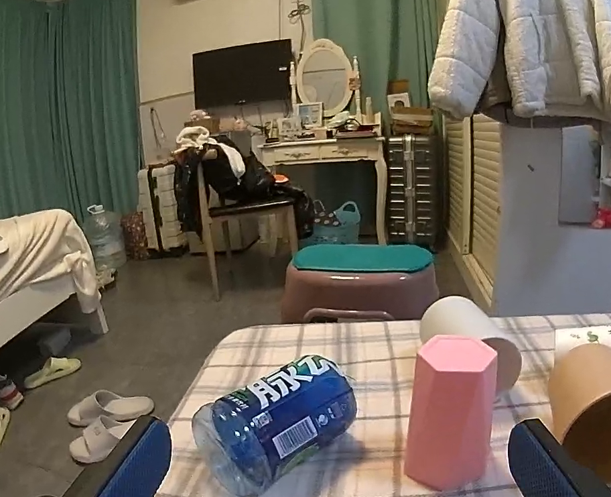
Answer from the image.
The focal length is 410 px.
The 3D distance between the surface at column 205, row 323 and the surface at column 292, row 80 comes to 174 centimetres.
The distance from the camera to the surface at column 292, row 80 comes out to 264 centimetres.
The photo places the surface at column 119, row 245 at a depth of 276 centimetres.
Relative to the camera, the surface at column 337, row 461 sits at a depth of 28 centimetres.
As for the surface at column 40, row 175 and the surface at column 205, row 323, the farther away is the surface at column 40, row 175.
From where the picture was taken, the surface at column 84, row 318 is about 169 centimetres away.
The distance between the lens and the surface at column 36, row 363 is 143 centimetres.
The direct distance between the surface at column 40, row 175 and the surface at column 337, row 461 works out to 367 centimetres.
